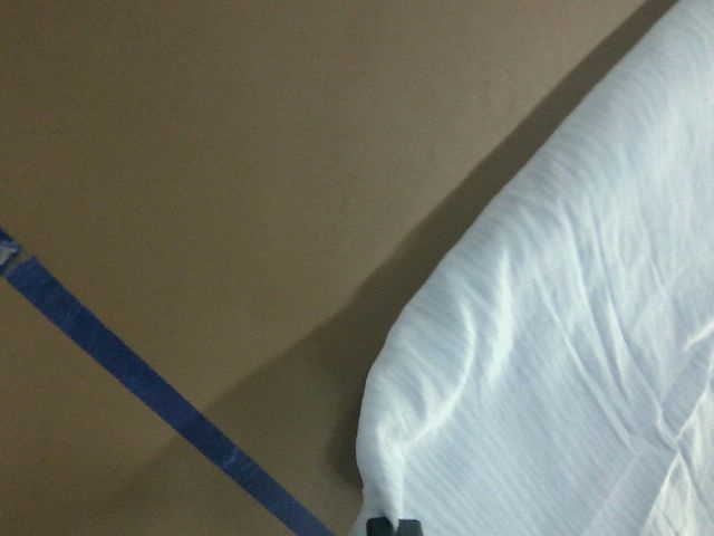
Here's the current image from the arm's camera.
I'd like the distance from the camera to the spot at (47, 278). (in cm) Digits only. 17.4
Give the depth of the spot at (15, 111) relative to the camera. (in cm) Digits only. 16.1
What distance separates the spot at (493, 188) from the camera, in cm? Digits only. 23.9
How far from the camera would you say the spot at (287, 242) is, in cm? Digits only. 20.4
